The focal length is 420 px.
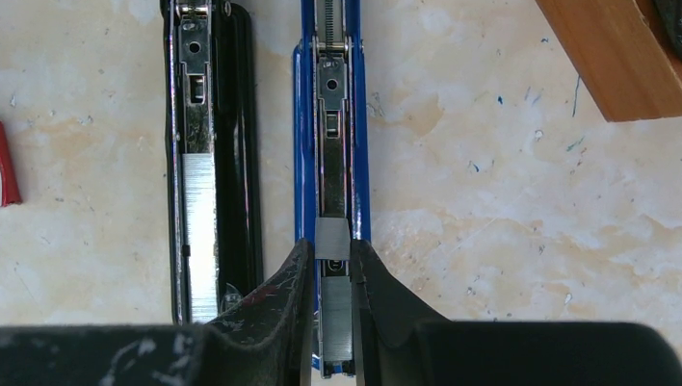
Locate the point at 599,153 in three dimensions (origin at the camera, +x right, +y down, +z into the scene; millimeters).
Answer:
(128, -20, 202)

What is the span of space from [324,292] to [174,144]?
0.265 feet

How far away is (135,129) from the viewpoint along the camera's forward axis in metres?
0.188

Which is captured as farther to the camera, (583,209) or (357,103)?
(583,209)

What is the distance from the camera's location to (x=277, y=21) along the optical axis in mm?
187

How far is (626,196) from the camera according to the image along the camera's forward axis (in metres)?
0.205

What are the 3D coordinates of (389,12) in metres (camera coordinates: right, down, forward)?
(0.022, -0.083, 0.189)

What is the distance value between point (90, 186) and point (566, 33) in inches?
9.00

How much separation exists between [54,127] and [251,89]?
8.9 centimetres

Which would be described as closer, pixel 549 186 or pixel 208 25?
pixel 208 25

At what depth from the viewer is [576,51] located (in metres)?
0.189

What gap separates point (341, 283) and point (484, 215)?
0.081 meters

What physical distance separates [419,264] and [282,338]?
14.6cm

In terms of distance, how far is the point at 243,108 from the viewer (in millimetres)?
179

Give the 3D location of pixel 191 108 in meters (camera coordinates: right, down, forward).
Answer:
(-0.057, -0.032, 0.160)

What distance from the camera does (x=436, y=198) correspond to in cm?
19.9

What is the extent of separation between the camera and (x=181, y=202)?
0.162 m

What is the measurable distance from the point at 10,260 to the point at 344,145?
161 millimetres

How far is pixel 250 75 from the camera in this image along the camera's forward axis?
18.5 cm

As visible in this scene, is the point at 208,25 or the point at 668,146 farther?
the point at 668,146

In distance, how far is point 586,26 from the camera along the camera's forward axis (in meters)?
0.174
